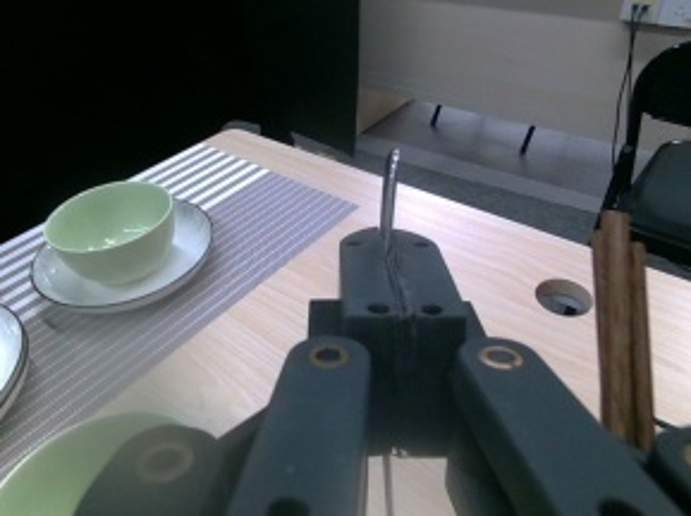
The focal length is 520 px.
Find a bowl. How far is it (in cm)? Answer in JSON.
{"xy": [108, 230], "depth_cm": 55.5}
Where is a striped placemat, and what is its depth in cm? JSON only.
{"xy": [94, 352], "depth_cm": 46.0}
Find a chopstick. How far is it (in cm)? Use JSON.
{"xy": [620, 254], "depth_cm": 21.5}
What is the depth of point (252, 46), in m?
1.770
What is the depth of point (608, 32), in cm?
136.4
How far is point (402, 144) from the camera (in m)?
2.112
